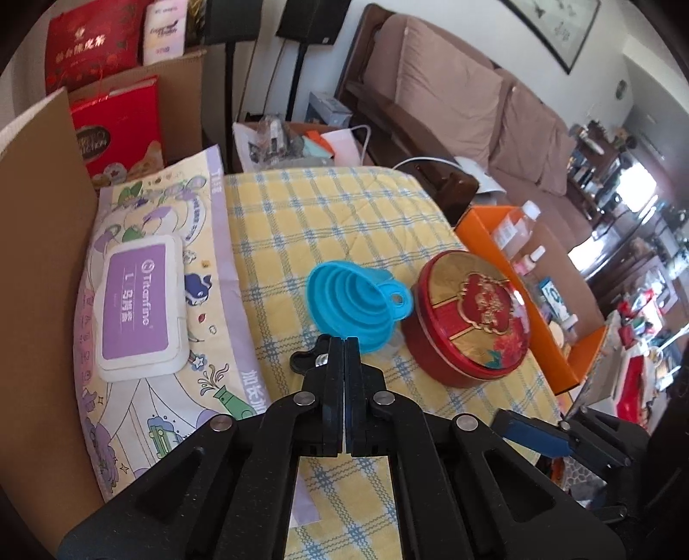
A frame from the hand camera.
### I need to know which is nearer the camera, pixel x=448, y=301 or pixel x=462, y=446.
Pixel x=462, y=446

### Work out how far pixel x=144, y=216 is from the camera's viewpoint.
6.9 inches

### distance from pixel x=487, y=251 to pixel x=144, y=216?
15.4 inches

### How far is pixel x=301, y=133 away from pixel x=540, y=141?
52.3 inches

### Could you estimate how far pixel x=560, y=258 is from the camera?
15.6 inches

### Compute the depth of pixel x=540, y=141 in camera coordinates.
40.3 inches

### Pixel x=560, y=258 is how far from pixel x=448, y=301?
16.8 inches

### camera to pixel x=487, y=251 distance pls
12.6 inches

